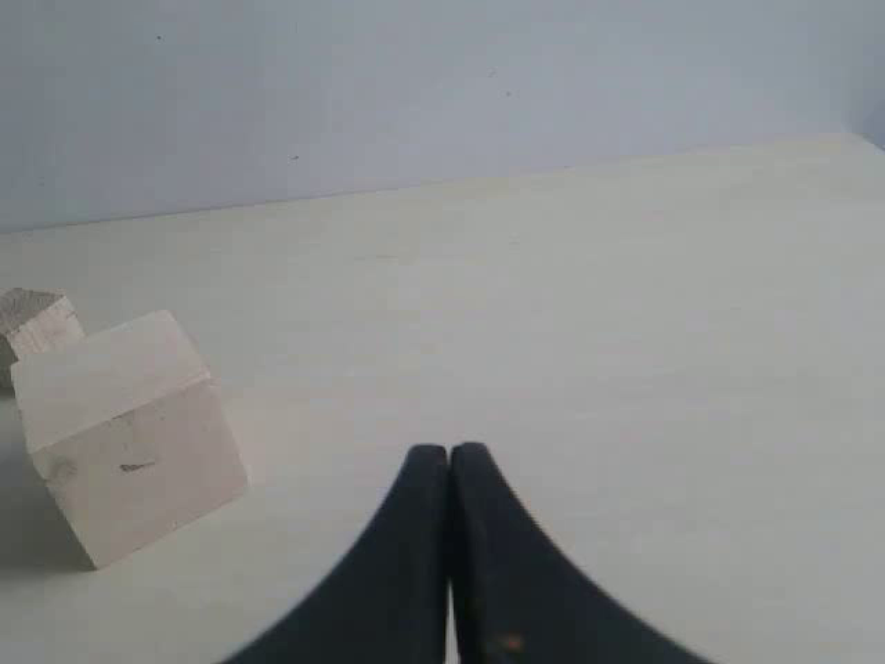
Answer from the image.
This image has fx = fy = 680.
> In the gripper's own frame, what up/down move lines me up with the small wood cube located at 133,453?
It's 99 millimetres down.
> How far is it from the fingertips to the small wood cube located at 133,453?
About 242 millimetres straight-line.
